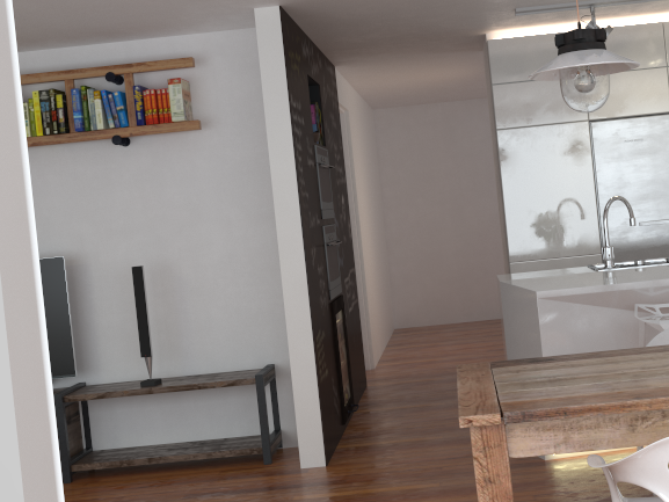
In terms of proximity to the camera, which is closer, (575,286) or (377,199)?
(575,286)

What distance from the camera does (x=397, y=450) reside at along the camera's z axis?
582 centimetres

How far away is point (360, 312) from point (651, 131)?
3.11m

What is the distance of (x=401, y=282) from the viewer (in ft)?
38.3

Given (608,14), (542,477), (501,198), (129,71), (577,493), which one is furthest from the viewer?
(501,198)

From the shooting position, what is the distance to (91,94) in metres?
6.09

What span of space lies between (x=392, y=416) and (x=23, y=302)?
5704mm

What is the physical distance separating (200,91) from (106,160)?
0.70 meters

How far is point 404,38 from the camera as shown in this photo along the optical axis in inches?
275

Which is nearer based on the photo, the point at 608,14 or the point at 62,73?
the point at 62,73

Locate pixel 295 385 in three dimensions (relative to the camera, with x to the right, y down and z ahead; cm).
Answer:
(-21, 73, 565)

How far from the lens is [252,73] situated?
6.15m

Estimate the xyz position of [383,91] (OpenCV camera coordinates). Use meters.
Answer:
(0.47, -1.55, 9.92)

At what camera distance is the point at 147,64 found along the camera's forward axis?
19.9ft

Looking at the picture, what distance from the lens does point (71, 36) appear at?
5949mm

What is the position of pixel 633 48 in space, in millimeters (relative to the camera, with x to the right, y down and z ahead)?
(2031, -1380, 6804)

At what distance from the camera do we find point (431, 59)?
8.09 metres

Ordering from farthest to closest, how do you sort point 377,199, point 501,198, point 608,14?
1. point 377,199
2. point 501,198
3. point 608,14

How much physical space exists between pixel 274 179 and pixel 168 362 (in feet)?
4.64

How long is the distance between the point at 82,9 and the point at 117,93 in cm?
86

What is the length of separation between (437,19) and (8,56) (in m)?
5.36

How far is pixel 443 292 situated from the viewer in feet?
38.1

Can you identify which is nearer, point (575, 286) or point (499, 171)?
point (575, 286)
